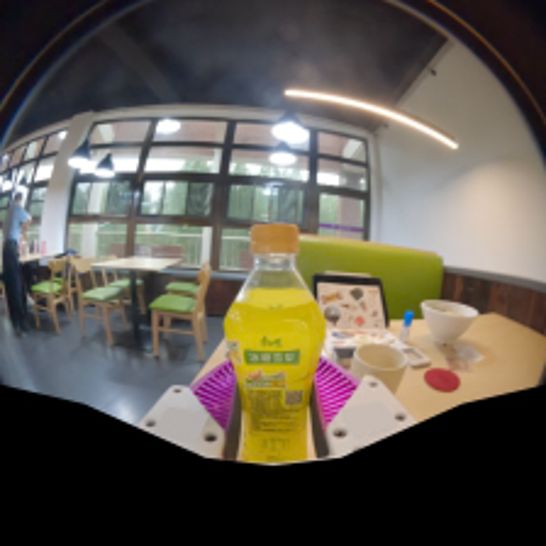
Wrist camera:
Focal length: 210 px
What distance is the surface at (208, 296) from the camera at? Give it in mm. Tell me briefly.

From where the picture was taken, the surface at (208, 296) is about 2703 mm away.

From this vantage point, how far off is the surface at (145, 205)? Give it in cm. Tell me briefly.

The surface at (145, 205) lies at roughly 270.0 cm from the camera.

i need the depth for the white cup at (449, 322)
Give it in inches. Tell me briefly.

In camera coordinates, the white cup at (449, 322) has a depth of 15.0 in.

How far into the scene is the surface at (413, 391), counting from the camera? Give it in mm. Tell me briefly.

The estimated depth of the surface at (413, 391) from the camera is 255 mm.

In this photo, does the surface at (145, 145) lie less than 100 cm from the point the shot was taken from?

Nope.

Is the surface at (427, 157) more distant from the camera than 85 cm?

Yep.

